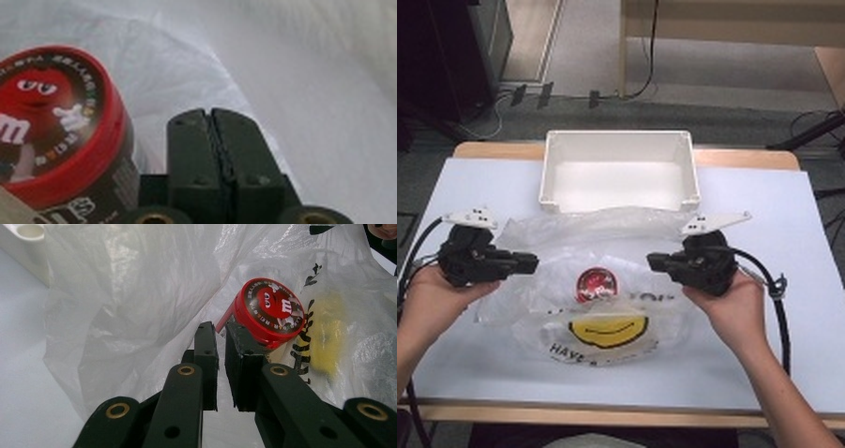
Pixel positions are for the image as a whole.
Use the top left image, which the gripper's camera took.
the spot at (89, 203)-to-spot at (290, 113) depth gap = 7 centimeters
estimated depth of the tub near (37, 130) = 16 centimeters
3D dist the tub near (37, 130) to the spot at (130, 162) = 4 centimeters
the spot at (130, 162) distance to camera = 18 centimeters
line length the spot at (33, 104) to the spot at (89, 203) = 4 centimeters
